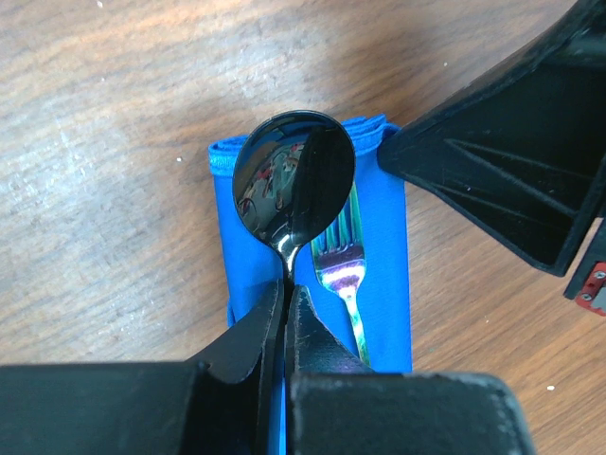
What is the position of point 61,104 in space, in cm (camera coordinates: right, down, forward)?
(-9.1, -4.6, 13.3)

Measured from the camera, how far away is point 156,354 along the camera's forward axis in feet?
0.547

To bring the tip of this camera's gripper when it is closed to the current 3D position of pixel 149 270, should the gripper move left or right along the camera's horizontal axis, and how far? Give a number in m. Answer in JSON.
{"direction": "left", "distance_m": 0.060}

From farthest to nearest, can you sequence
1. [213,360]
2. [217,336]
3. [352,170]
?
[217,336] > [352,170] > [213,360]

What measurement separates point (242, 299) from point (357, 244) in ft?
0.179

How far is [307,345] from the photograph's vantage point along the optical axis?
0.084 metres

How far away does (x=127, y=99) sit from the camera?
138mm

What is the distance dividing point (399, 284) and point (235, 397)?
0.451 ft

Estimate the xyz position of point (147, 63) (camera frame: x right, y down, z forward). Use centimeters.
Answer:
(-6.0, -6.2, 13.6)

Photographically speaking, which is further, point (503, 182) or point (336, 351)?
point (503, 182)

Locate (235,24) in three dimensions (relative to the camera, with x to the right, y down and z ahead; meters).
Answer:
(-0.028, -0.079, 0.139)

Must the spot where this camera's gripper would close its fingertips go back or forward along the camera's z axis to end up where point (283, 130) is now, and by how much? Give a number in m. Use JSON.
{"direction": "back", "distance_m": 0.038}

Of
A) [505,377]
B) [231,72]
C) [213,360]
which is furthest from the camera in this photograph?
[505,377]

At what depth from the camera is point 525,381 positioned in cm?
22.6

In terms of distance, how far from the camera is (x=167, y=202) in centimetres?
15.1

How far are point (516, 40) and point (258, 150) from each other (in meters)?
0.138

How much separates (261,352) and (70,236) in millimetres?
110

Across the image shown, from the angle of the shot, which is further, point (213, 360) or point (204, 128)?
point (204, 128)

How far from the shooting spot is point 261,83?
0.483ft

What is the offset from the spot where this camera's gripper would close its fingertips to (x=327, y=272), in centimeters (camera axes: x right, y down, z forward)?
(1.6, -0.6, 1.7)

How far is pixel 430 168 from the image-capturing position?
0.138m

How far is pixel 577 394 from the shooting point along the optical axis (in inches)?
9.46

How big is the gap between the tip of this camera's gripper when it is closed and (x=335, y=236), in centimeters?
3.2

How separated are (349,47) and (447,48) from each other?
45 mm

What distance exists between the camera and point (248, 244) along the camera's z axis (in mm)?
143

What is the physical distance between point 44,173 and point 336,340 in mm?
127

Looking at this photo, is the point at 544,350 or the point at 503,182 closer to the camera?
the point at 503,182
